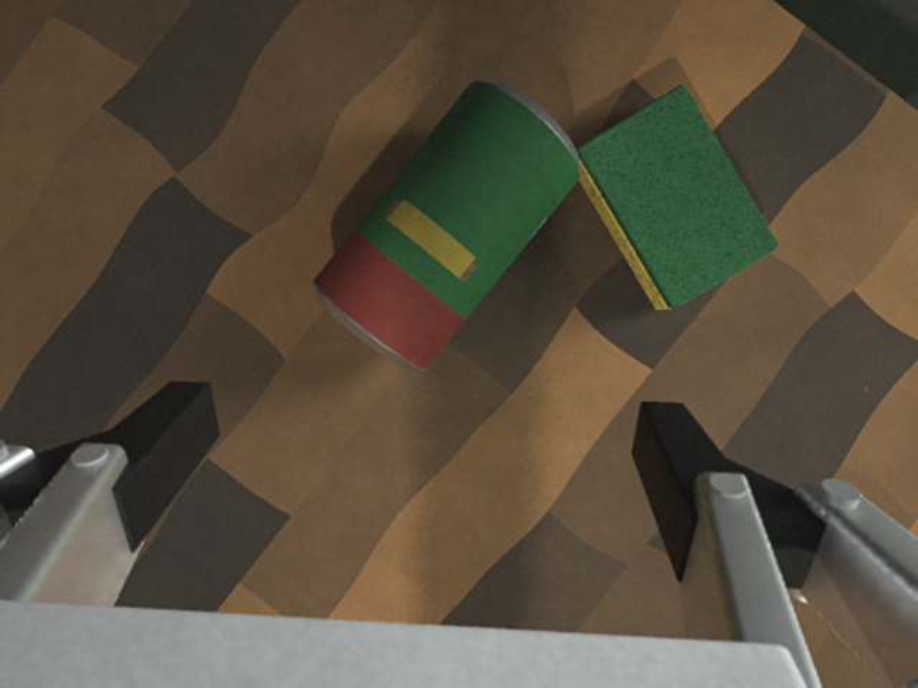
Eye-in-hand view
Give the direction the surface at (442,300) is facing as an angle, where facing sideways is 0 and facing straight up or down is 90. 50°.
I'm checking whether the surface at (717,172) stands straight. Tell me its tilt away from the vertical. 90°.
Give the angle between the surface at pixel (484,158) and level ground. 3°.
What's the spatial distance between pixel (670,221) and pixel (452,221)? 11 cm.
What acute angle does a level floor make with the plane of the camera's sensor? 2°.
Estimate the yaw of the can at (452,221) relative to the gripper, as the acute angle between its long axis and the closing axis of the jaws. 53°.
